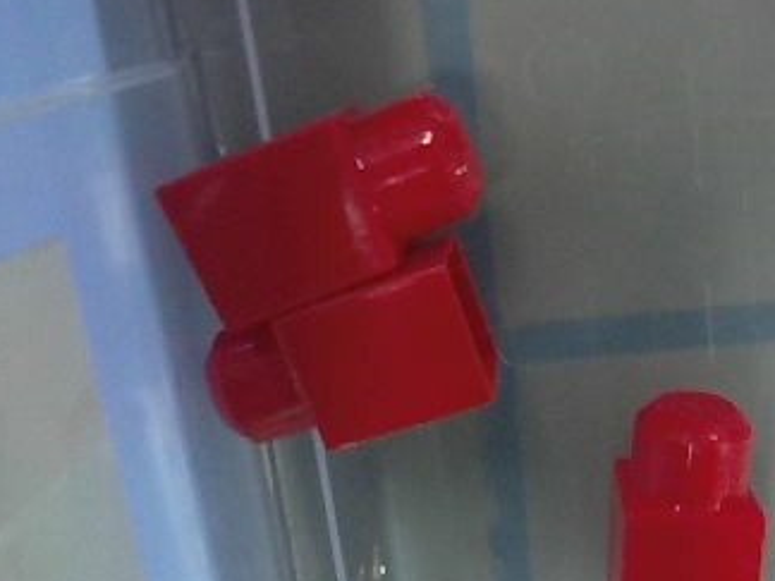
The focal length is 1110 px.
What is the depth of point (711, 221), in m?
0.254
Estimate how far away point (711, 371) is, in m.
0.266
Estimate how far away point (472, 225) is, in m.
0.252
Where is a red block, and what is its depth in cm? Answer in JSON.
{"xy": [685, 541], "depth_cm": 23.8}
